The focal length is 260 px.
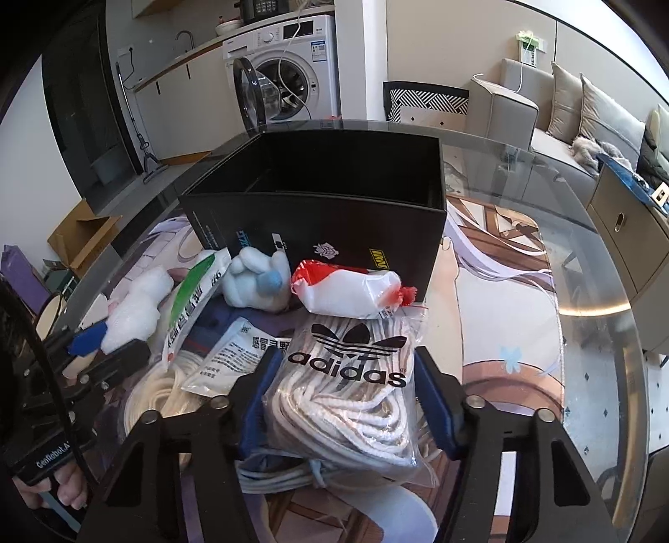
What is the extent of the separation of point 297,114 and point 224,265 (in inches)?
49.79

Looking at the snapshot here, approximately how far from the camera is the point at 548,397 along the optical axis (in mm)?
116

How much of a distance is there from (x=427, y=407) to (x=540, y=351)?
0.383 ft

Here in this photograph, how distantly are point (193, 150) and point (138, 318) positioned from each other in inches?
80.21

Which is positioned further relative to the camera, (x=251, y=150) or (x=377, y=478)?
(x=251, y=150)

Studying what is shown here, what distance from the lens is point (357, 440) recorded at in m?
0.067

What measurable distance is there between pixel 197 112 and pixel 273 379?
1949mm

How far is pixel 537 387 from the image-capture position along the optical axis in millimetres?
122

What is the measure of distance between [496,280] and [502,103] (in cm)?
85.4

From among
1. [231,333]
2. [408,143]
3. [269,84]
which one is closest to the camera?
[231,333]

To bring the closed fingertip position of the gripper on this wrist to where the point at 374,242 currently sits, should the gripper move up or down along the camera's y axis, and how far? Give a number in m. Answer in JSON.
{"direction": "up", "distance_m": 0.062}

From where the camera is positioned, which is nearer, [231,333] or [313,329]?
[313,329]

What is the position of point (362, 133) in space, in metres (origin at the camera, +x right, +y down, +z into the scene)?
(0.014, -0.135, 0.193)

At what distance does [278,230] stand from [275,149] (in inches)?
5.11

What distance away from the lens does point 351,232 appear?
0.457 ft

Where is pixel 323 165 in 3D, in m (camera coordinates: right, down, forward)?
(-0.023, -0.120, 0.227)

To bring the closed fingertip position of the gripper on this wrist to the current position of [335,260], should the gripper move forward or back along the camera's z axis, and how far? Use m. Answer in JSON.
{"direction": "forward", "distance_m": 0.031}

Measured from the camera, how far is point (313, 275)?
0.379ft

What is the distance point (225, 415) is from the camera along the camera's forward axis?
6.8 centimetres

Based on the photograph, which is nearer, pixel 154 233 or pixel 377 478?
pixel 377 478

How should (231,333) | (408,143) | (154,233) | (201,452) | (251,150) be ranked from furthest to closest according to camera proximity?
(154,233), (251,150), (408,143), (231,333), (201,452)

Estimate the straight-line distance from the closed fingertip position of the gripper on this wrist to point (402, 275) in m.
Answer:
0.061

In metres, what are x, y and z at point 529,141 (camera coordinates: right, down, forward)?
(0.664, -0.540, 0.640)

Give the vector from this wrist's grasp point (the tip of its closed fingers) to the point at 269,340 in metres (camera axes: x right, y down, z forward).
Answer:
(-0.049, -0.005, 0.023)

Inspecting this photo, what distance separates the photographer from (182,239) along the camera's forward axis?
0.770ft

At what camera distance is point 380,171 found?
21.7 cm

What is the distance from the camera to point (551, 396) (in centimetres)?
11.5
